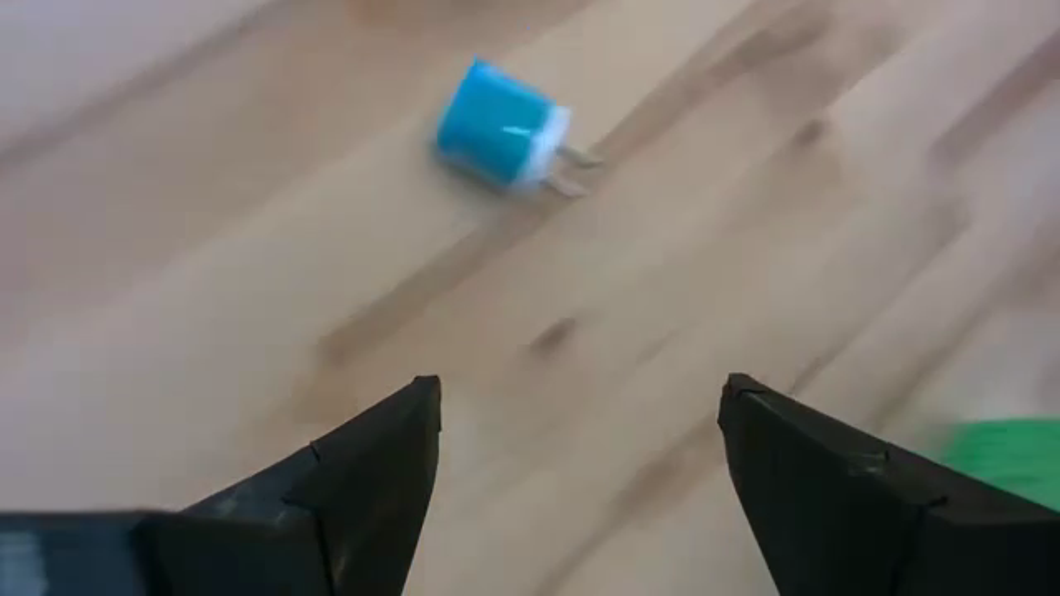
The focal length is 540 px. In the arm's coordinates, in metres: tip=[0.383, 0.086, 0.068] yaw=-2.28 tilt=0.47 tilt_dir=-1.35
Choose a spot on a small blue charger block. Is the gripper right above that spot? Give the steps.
Small blue charger block: at (502, 129)
Spot straight below the gripper: (498, 364)
Error right in the image ≈ -0.006 m
Error up in the image ≈ 0.071 m
Image right, in the arm's axes = (cos(yaw), sin(yaw)) = (cos(-2.28), sin(-2.28)) = (-0.651, -0.759)
Image up, in the arm's axes = (-sin(yaw), cos(yaw)) = (0.759, -0.651)
Move = error right · image right + error up · image up = -0.006 · (-0.651, -0.759) + 0.071 · (0.759, -0.651) = (0.058, -0.042) m
Goal = tip + move = (0.383, 0.086) + (0.058, -0.042) = (0.441, 0.044) m
Length of the move = √(0.058² + (-0.042)²) = 0.072 m
Lined up (within 0.02 m)? 0.072 ≥ 0.02, so no
